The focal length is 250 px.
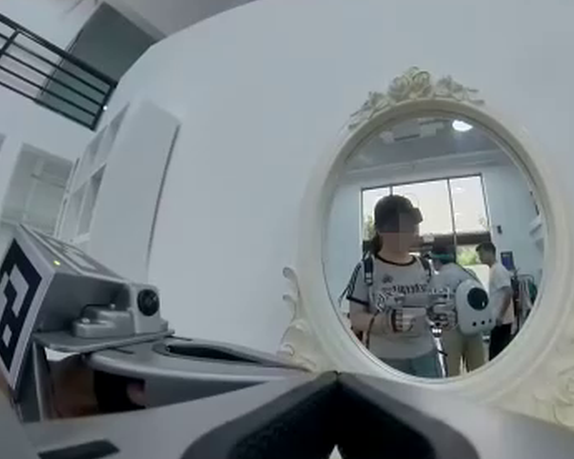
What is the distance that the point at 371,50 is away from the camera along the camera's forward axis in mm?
635

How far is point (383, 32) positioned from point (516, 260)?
75.2 cm

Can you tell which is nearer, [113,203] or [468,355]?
[468,355]

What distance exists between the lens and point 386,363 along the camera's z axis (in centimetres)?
40.9

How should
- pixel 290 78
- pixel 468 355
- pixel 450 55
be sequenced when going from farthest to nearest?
pixel 290 78, pixel 450 55, pixel 468 355

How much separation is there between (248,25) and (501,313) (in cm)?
159.8

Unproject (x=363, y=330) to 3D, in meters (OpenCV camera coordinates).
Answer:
(0.143, 0.196, 0.447)

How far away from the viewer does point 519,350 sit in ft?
0.889

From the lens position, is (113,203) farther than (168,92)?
No

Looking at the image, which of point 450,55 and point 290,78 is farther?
point 290,78

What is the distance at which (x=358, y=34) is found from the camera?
68.8 cm

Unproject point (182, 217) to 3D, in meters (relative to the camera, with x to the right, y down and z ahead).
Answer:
(-0.385, -0.047, 0.923)

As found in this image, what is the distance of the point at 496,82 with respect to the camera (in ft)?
1.306

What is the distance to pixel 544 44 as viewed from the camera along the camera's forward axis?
348 mm

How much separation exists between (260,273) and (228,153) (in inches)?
17.61

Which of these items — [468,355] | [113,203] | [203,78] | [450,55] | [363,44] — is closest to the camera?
[468,355]

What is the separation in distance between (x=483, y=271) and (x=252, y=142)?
2.418ft

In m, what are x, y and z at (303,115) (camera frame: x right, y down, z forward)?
(0.040, -0.334, 0.708)

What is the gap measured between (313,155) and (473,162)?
0.386 m

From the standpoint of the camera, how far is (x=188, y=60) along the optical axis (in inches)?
56.89

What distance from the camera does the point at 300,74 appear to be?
777mm

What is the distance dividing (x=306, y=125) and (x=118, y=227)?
2.583ft

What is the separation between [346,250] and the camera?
1.692ft
